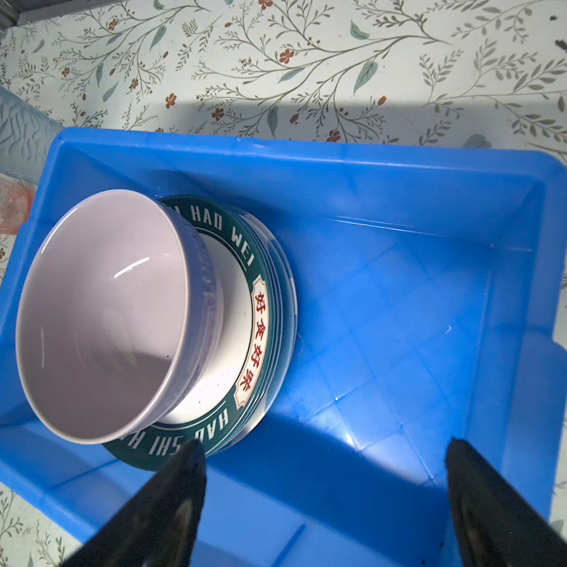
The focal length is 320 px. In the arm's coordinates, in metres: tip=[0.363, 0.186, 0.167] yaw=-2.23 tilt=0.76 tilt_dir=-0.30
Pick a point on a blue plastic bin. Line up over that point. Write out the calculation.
Blue plastic bin: at (421, 237)
Spot straight below the gripper: (389, 397)
Gap right in the picture ≈ 0.030 m
Gap up in the picture ≈ 0.111 m
Picture right, in the arm's axes = (cos(yaw), sin(yaw)) = (cos(-2.23), sin(-2.23)) = (-0.612, -0.790)
Picture up, in the arm's axes = (-sin(yaw), cos(yaw)) = (0.790, -0.612)
Move = gap right · picture right + gap up · picture up = 0.030 · (-0.612, -0.790) + 0.111 · (0.790, -0.612) = (0.069, -0.092) m
Goal = tip + move = (0.363, 0.186) + (0.069, -0.092) = (0.432, 0.094) m
Distance to move = √(0.069² + (-0.092)²) = 0.115 m
Already lined up (within 0.02 m)? 0.115 ≥ 0.02, so no
